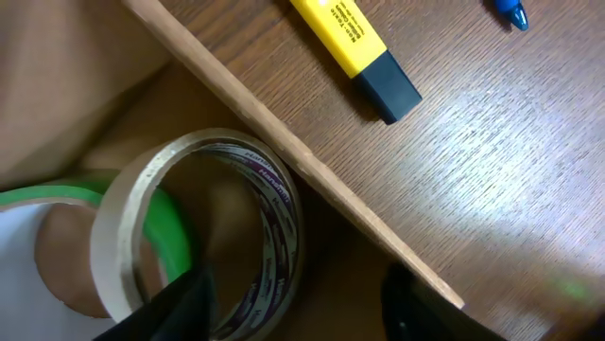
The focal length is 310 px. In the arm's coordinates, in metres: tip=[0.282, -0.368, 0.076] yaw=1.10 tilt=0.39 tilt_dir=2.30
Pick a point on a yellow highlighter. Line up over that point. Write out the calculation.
Yellow highlighter: at (354, 47)
Spot straight below the gripper: (282, 223)
Offset right in the picture ≈ 0.037 m
Offset up in the picture ≈ 0.092 m
Picture right, in the arm's axes = (cos(yaw), sin(yaw)) = (cos(1.10), sin(1.10)) = (0.454, 0.891)
Picture up, in the arm's axes = (-sin(yaw), cos(yaw)) = (-0.891, 0.454)
Move = offset right * picture right + offset up * picture up = 0.037 * (0.454, 0.891) + 0.092 * (-0.891, 0.454) = (-0.065, 0.075) m
New position = tip + move = (0.282, -0.368) + (-0.065, 0.075) = (0.217, -0.293) m
Length of the move = sqrt((-0.065)^2 + 0.075^2) = 0.099 m
Lined up before moving (within 0.02 m)? 0.099 >= 0.02, so no
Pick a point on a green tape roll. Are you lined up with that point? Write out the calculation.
Green tape roll: at (57, 193)
Spot straight below the gripper: (282, 223)
Offset right in the picture ≈ -0.093 m
Offset up in the picture ≈ 0.021 m
Picture right, in the arm's axes = (cos(yaw), sin(yaw)) = (cos(1.10), sin(1.10)) = (0.454, 0.891)
Picture up, in the arm's axes = (-sin(yaw), cos(yaw)) = (-0.891, 0.454)
Move = offset right * picture right + offset up * picture up = -0.093 * (0.454, 0.891) + 0.021 * (-0.891, 0.454) = (-0.061, -0.073) m
New position = tip + move = (0.282, -0.368) + (-0.061, -0.073) = (0.221, -0.441) m
Length of the move = sqrt((-0.061)^2 + (-0.073)^2) = 0.095 m
Lined up (within 0.02 m)? 0.095 >= 0.02, so no
